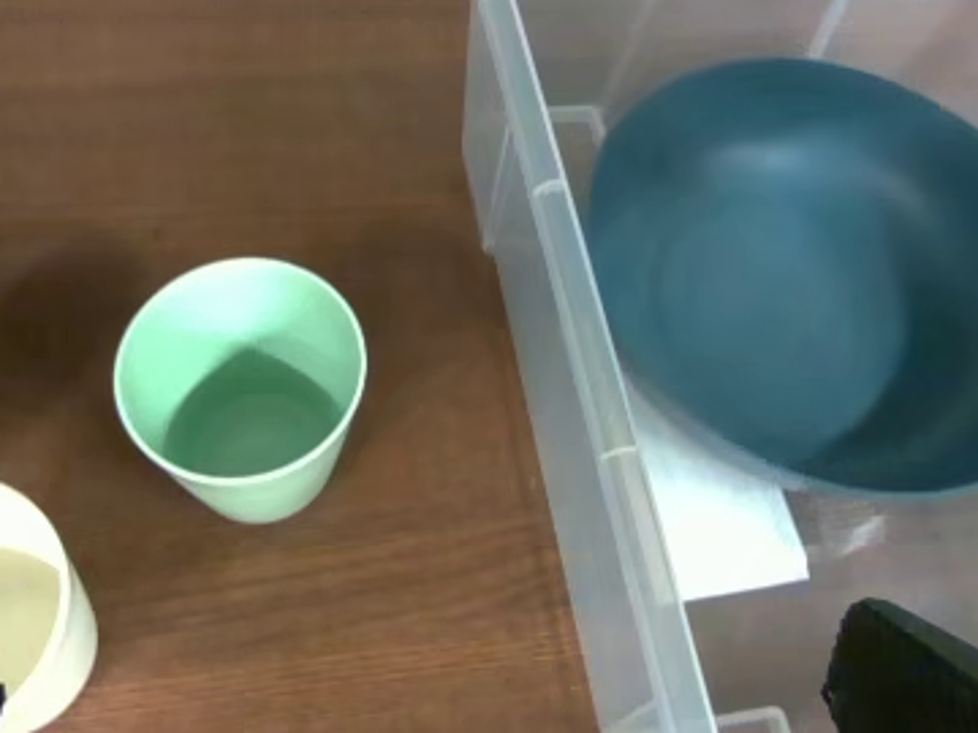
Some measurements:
TCP to the green cup along tool axis - 8.9 inches
the green cup lateral offset from jaws - 2.7 inches to the left
